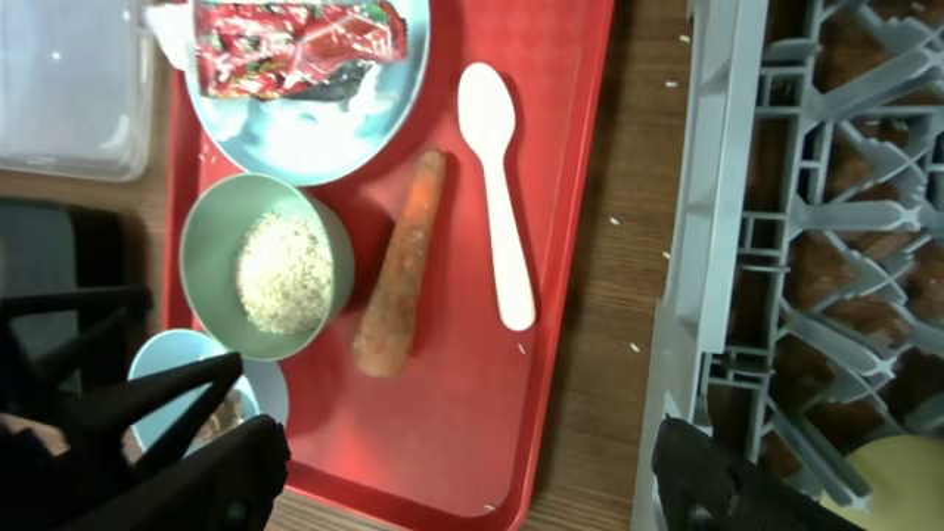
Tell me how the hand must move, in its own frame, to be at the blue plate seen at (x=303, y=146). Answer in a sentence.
Move 11.2 centimeters left, 1.0 centimeters up and 25.2 centimeters forward.
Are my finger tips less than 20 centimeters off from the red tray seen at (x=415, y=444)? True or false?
False
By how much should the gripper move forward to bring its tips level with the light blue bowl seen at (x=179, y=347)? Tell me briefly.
About 21.1 centimeters.
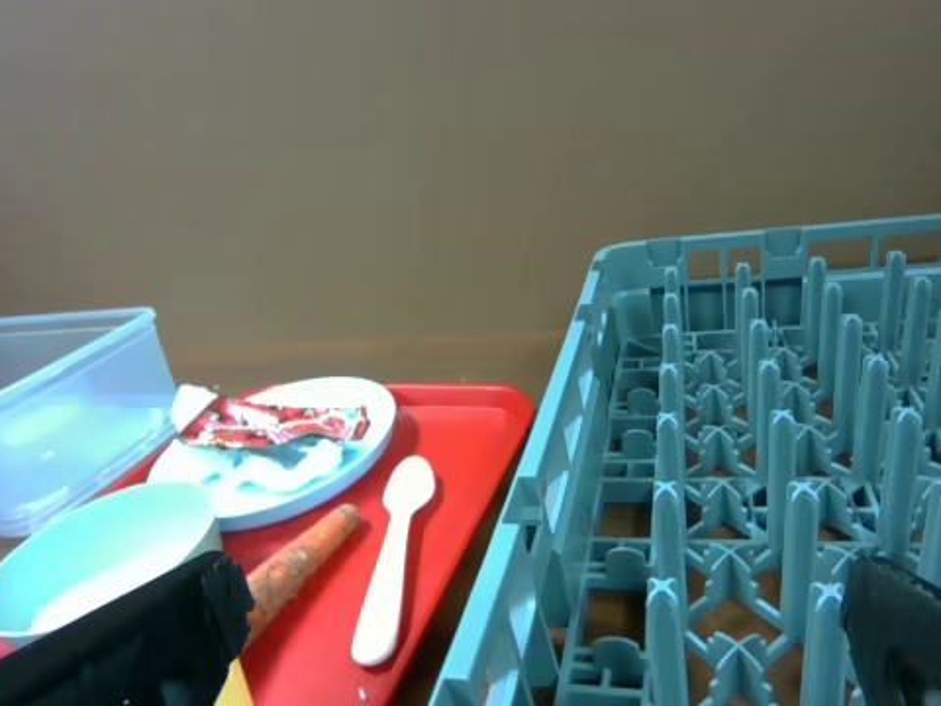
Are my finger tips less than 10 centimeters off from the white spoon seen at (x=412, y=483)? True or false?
False
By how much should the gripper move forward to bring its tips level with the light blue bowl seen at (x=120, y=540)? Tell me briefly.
About 23.8 centimeters.
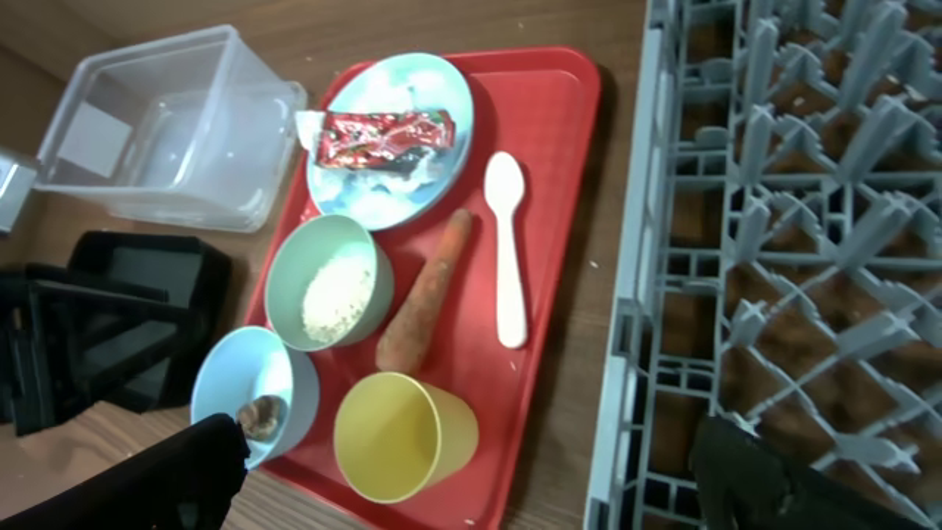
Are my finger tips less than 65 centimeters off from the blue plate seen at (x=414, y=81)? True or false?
True
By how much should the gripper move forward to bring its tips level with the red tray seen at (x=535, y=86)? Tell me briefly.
About 37.5 centimeters.
